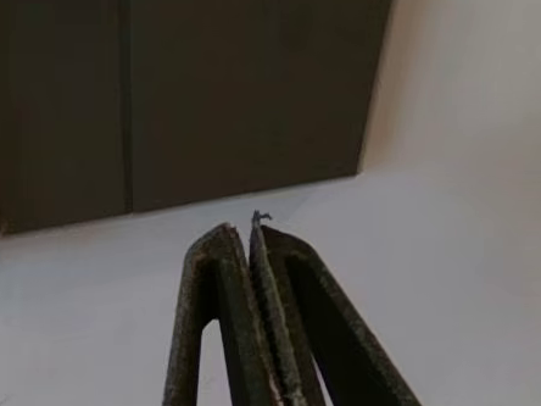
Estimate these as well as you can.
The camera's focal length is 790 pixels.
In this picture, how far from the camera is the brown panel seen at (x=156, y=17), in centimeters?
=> 15.4
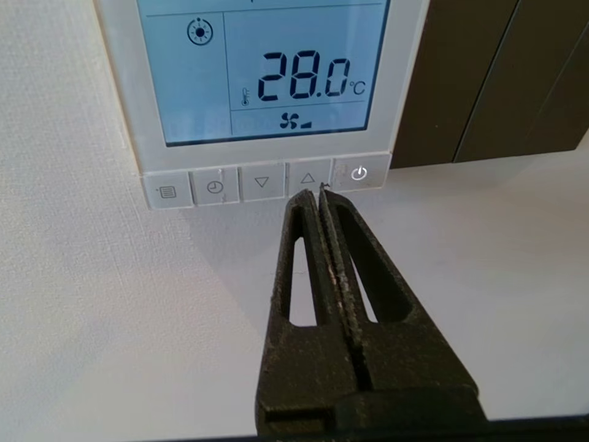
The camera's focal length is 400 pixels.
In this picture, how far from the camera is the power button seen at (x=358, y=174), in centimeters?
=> 15.0
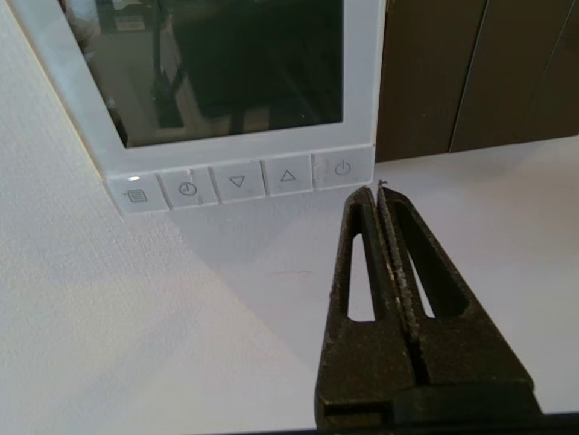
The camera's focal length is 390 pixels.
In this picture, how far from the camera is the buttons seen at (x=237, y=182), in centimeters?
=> 13.5
